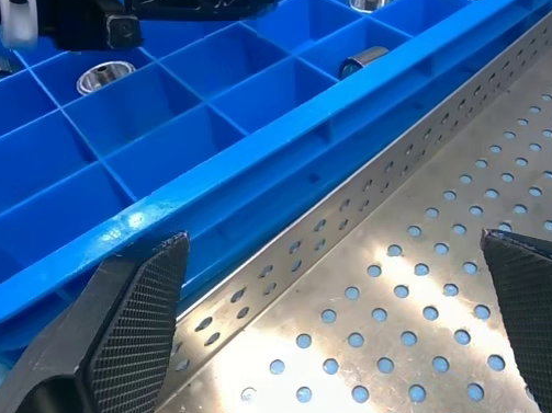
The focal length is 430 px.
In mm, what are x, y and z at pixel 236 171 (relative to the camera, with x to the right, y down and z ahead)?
(-15, -13, 162)

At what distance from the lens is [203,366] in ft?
0.60

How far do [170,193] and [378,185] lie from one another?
10.4 cm

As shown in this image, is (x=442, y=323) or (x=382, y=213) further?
(x=382, y=213)

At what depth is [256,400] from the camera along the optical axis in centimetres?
17.4

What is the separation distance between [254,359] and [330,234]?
65 millimetres

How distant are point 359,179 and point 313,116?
36mm

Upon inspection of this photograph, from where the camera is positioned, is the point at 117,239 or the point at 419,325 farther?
the point at 419,325

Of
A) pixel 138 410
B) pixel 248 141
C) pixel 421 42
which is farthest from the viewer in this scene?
pixel 421 42

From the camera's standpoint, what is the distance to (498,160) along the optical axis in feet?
0.79

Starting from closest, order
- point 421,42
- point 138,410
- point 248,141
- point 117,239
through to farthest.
point 138,410 < point 117,239 < point 248,141 < point 421,42

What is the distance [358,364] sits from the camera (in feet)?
0.59

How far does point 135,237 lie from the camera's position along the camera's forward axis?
0.14 metres

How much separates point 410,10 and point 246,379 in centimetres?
24.2

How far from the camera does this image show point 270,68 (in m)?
0.23

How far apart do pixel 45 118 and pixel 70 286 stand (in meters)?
0.11

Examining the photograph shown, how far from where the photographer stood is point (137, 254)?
82 millimetres

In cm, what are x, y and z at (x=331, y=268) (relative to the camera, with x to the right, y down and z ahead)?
(2.7, 3.0, 20.7)

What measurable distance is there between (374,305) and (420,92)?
116 mm

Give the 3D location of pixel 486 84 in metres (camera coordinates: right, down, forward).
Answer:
(0.121, -0.070, 0.244)

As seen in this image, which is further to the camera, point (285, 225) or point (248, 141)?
point (285, 225)

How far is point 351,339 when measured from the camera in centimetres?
18.7

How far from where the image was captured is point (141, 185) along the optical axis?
21.1 cm
